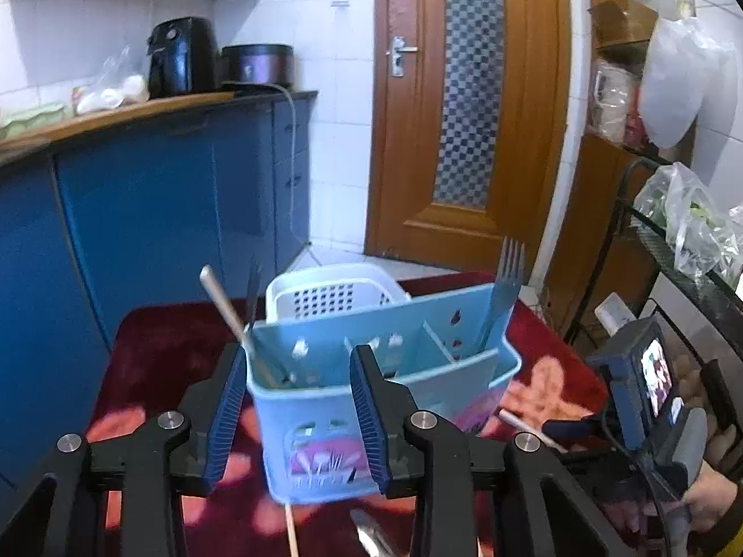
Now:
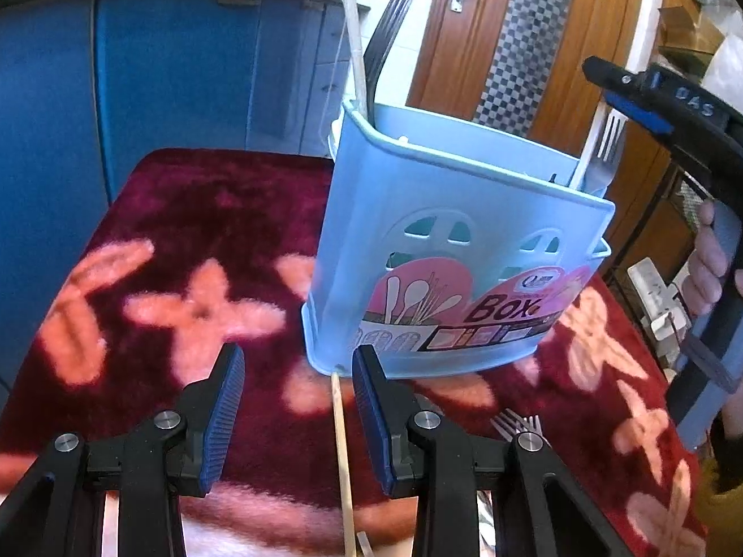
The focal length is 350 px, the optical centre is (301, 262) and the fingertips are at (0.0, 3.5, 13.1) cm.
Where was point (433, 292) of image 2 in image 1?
[335, 456]
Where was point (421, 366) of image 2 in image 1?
[357, 487]
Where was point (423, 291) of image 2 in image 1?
[326, 456]
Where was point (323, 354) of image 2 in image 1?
[278, 491]
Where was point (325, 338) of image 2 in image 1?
[275, 482]
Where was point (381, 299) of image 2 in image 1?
[298, 464]
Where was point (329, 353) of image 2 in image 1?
[282, 490]
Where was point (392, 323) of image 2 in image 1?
[315, 474]
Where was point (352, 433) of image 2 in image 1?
[302, 546]
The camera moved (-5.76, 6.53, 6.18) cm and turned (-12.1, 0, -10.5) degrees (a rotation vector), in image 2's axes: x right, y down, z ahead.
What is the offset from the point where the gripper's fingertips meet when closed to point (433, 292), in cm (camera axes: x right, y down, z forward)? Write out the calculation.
Same point in image 1: (335, 456)
Lens distortion: large, but it has little effect on this depth
Without the rotation = (335, 456) rotated by (12.1, 0, 10.5) degrees = (306, 371)
Shift in x = 306 - 433 = -127 px
Pixels from centre = 306 - 301 = 5 px
Depth = (focal length × move right - pixels from centre × move ahead) / shift = (350 × (-5.76) - 5 × 6.18) / (-127) = (-2016 - 30.9) / (-127) = -2046.9 / (-127) = 16.1 cm
Right of the camera ≈ 6.4 cm
Down from the camera ≈ 1.5 cm
From the fingertips = (right, down, depth) - fingertips = (6.4, 1.5, 16.1) - (0.0, 3.5, 13.1) = (6.4, -2.0, 3.0) cm
Between the fingers? no
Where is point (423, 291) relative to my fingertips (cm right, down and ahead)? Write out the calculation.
Same point in image 1: (326, 456)
Lens distortion: large, but it has little effect on this depth
Without the rotation = (326, 456) rotated by (12.1, 0, 10.5) degrees = (298, 370)
Shift in x = 298 - 423 = -125 px
Pixels from centre = 298 - 301 = -3 px
Depth = (focal length × move right - pixels from centre × move ahead) / shift = (350 × (-5.76) - (-3) × 6.18) / (-125) = (-2016 - (-18.54)) / (-125) = -1997.46 / (-125) = 16.0 cm
Right of the camera ≈ 5.8 cm
Down from the camera ≈ 1.4 cm
From the fingertips = (right, down, depth) - fingertips = (5.8, 1.4, 16.0) - (0.0, 3.5, 13.1) = (5.8, -2.1, 2.9) cm
Between the fingers? no
